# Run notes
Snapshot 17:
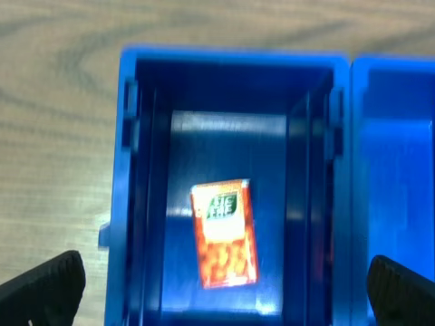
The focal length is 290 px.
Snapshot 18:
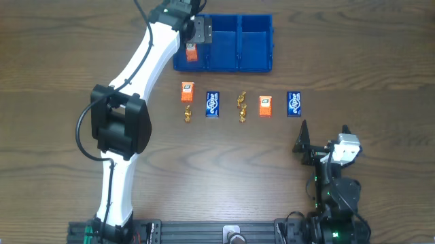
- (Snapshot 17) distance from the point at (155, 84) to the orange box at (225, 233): 9.2 centimetres
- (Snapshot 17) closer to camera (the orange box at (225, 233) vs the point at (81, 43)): the orange box at (225, 233)
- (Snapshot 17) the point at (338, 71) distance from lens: 12.3 centimetres
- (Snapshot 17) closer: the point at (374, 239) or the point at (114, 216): the point at (114, 216)
